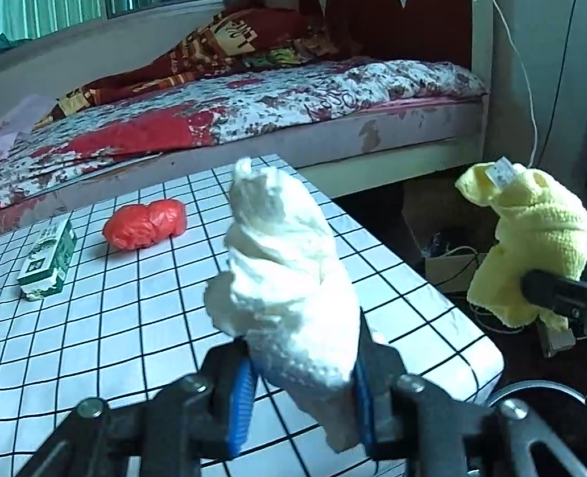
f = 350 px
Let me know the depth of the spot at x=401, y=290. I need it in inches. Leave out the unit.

11.7

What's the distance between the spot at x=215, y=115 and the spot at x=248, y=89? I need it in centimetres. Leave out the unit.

26.7

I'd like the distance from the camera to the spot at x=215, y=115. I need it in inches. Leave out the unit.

26.1

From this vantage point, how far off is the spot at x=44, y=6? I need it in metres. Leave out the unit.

1.355

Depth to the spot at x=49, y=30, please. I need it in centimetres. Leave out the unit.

144.8

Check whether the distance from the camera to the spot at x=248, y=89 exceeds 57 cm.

yes

